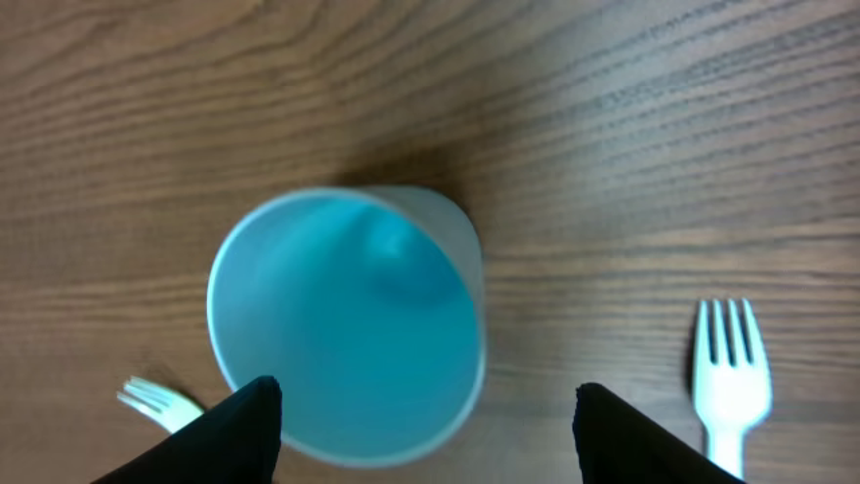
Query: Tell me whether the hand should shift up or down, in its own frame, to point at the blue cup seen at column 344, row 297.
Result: Down.
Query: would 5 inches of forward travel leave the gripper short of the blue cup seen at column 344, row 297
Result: No.
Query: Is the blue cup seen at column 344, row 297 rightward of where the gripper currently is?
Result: No.
